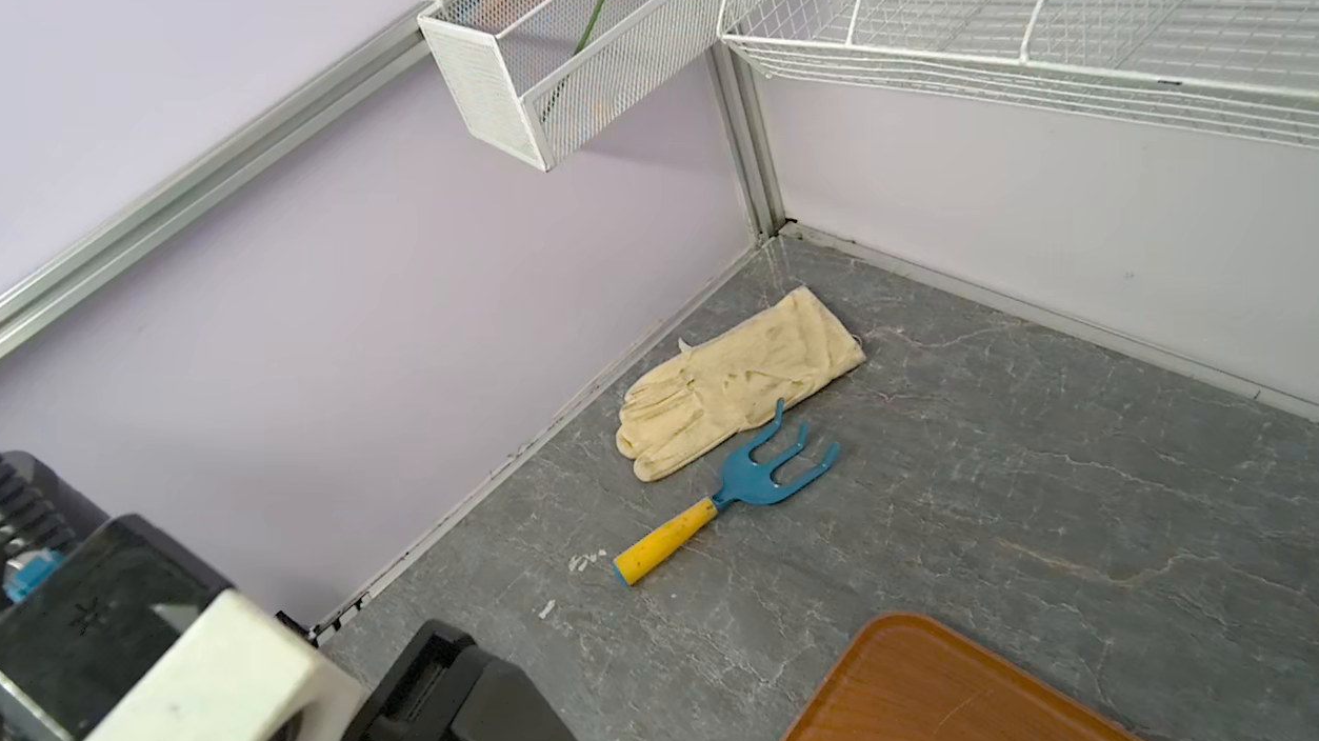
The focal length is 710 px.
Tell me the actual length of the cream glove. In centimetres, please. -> Around 24.7 centimetres long.
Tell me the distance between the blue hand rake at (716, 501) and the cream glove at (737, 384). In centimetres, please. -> It comes to 13.1 centimetres.
